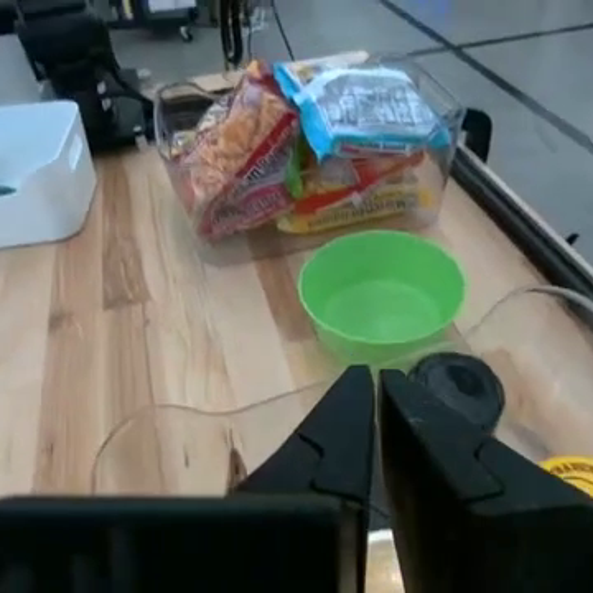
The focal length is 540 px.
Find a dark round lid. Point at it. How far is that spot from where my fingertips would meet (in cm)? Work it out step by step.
Where the fingertips would meet: at (378, 392), depth: about 10.9 cm
Dark round lid: at (458, 387), depth: about 24.1 cm
Forward = object depth - fingertip depth = 24.1 - 10.9 = 13.2 cm
Right of the fingertips: about 4.9 cm
Down from the fingertips: about 2.1 cm
Total distance = sqrt(forward^2 + right^2 + down^2) = sqrt(13.2^2 + 4.9^2 + 2.1^2) = 14.2 cm
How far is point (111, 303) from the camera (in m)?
0.446
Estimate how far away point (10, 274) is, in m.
0.477
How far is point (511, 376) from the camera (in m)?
0.377
